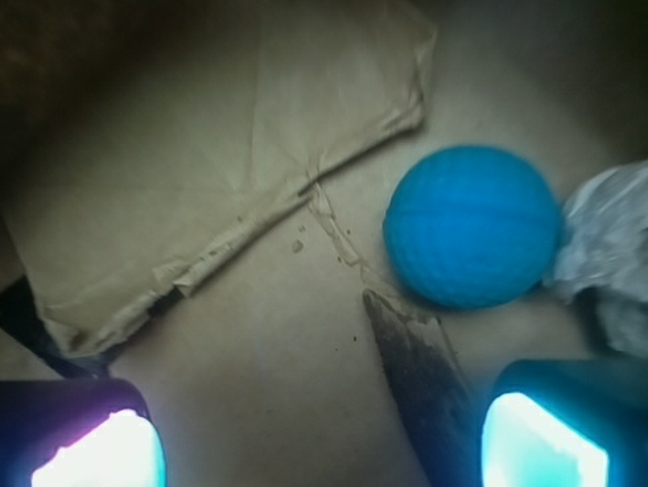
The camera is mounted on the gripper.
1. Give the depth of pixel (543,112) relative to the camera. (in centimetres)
About 12.2 cm.
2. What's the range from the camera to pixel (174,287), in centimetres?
About 13.0 cm.
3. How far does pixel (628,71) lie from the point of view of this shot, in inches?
About 4.5 in.
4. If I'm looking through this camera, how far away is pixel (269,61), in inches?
About 5.3 in.
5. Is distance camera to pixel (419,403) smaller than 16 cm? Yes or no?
Yes.
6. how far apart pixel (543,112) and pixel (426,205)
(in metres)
About 0.054 m.
